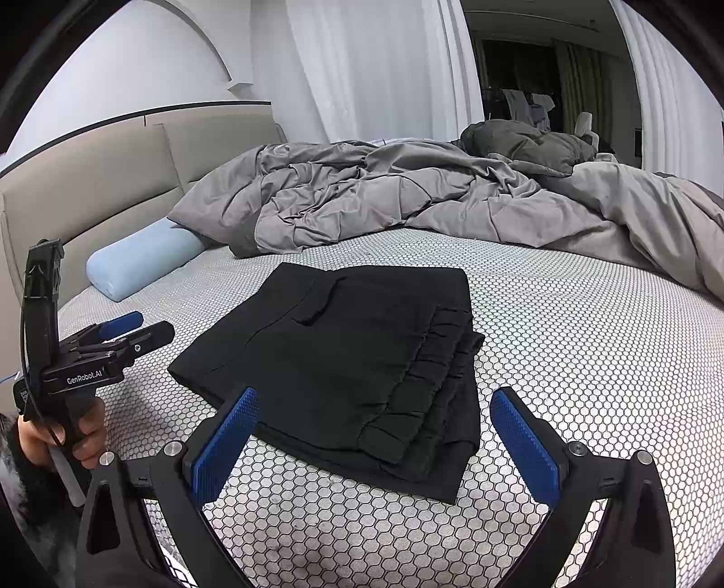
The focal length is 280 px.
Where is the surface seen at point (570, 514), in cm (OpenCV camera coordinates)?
(4.5, 4.7, 4.0)

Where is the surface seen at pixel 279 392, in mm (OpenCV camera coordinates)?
(-73, 62, 205)

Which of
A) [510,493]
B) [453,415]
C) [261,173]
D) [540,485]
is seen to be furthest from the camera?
[261,173]

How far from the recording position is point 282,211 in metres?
0.812

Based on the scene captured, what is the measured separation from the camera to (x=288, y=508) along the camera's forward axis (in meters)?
0.145

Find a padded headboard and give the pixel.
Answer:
(113, 181)

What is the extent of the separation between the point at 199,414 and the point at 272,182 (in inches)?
34.74

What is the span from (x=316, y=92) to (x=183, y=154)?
1.097 m

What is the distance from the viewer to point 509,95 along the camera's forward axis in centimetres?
239.0

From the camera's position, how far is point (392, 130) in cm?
172.7

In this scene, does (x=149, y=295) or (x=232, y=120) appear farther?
(x=232, y=120)

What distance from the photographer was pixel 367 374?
0.685ft

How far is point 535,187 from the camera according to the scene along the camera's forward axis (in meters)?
0.568

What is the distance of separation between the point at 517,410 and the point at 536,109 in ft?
12.806

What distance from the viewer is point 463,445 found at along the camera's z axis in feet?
0.541

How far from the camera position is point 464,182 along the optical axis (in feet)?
2.223

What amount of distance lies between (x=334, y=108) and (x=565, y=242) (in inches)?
76.34

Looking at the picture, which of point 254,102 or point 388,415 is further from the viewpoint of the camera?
point 254,102
